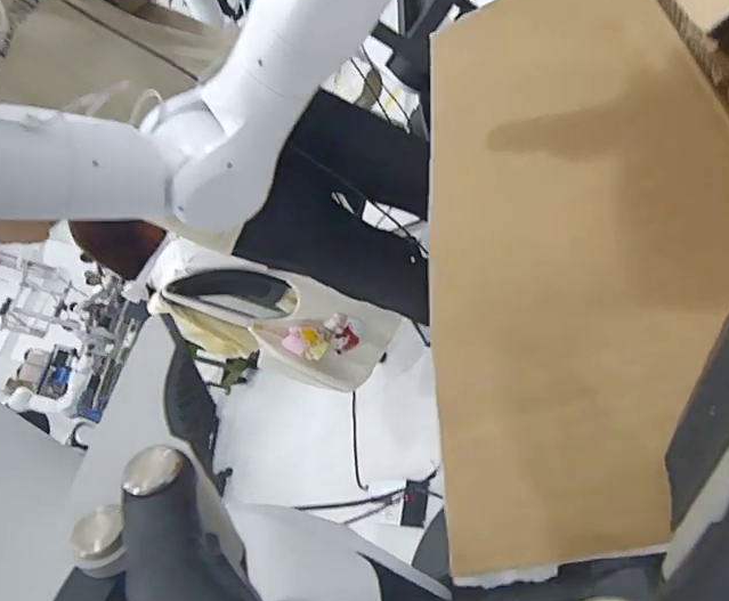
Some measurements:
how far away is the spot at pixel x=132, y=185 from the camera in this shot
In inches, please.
20.9 in.
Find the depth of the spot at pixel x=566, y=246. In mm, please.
185 mm.
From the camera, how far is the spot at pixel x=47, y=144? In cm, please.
47.3 cm.
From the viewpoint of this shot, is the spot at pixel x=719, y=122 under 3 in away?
No.
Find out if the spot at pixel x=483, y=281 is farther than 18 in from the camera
No.
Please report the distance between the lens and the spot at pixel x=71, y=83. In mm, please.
804 mm.
